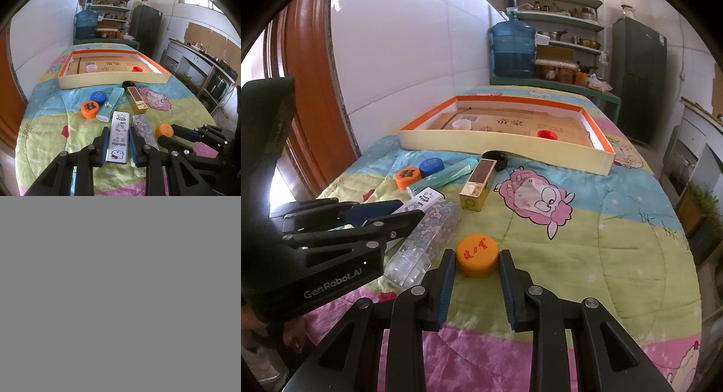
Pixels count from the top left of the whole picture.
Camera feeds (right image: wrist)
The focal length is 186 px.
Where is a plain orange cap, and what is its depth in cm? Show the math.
Position in the image: (477, 255)
Endpoints: (477, 233), (477, 277)
Size in pixels = 277 - 233 = 44 px
True size: about 3.0 cm
Distance from the camera = focal length * true size / size in pixels = 186 * 3.0 / 44 = 12.7 cm
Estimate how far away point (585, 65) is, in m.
1.428
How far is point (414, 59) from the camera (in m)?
0.336
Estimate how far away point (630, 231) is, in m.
0.133
